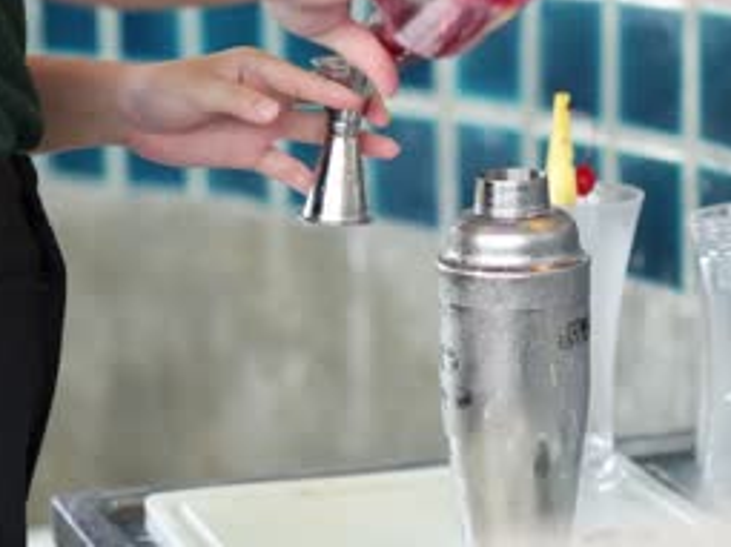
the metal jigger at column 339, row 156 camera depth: 2.5 m
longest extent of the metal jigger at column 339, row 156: 0.1 m
